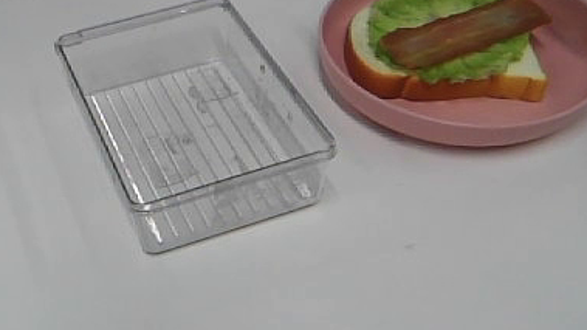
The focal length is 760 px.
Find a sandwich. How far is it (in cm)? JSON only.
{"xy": [453, 42], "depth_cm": 55.2}
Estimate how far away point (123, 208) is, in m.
0.503
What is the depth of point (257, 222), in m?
0.489
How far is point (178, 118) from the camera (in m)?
0.562
